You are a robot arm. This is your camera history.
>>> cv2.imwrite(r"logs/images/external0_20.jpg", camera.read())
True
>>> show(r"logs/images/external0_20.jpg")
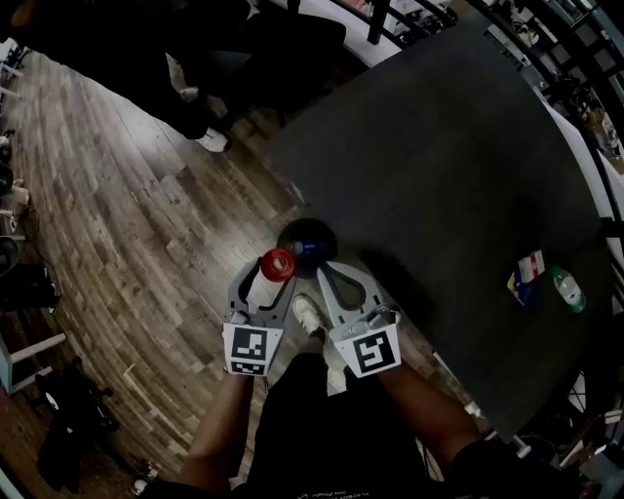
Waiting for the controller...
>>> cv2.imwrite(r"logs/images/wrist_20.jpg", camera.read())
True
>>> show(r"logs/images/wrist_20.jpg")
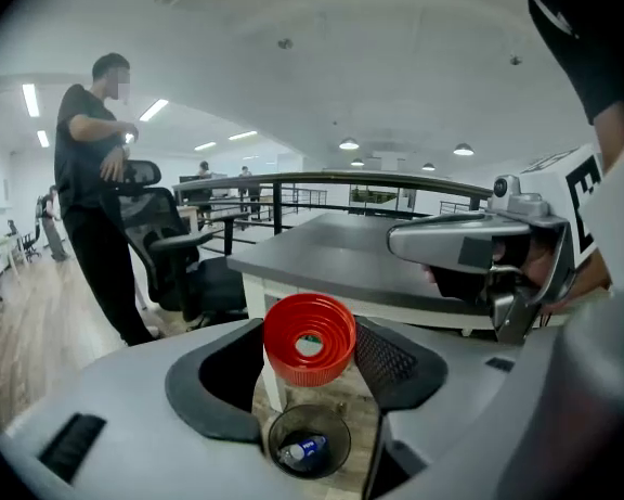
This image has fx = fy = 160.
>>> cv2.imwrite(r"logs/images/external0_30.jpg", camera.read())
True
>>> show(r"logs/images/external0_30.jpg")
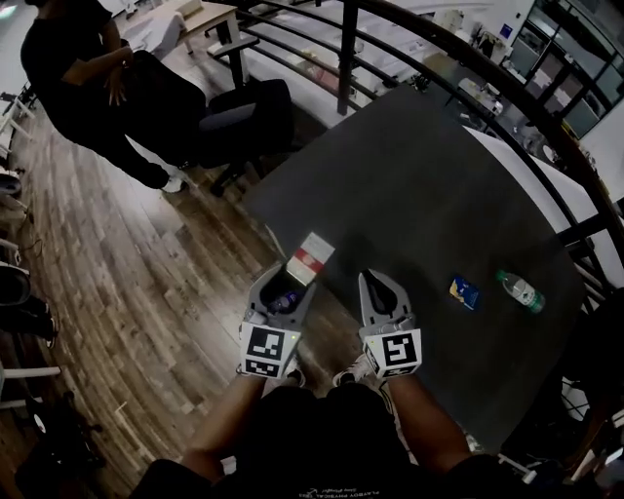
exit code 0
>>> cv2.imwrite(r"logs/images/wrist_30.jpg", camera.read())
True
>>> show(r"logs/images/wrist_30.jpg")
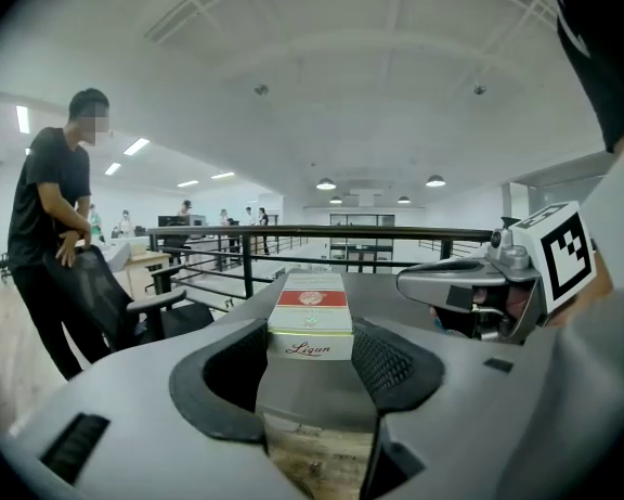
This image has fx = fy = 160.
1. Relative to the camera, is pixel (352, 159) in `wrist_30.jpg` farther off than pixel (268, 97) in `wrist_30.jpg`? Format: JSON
{"result": true}
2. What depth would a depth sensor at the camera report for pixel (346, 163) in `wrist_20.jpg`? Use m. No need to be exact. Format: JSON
{"result_m": 6.7}
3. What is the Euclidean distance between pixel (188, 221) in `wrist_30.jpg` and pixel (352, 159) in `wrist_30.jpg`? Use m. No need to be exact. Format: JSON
{"result_m": 4.8}
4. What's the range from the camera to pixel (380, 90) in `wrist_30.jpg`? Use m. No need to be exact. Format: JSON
{"result_m": 2.1}
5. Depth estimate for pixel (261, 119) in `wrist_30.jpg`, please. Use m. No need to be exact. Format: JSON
{"result_m": 2.9}
